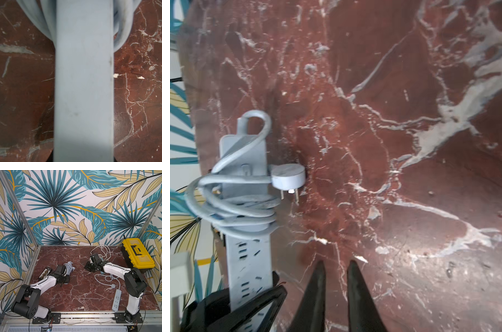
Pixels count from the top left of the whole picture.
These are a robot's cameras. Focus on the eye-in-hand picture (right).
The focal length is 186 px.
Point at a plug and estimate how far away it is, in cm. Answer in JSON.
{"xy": [288, 176], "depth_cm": 19.5}
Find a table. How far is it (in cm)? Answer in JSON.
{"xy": [447, 172], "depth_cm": 12.5}
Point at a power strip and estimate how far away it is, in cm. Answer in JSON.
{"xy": [248, 256], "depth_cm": 20.2}
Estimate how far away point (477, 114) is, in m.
0.11
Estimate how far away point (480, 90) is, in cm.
10.8
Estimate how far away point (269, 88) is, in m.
0.24
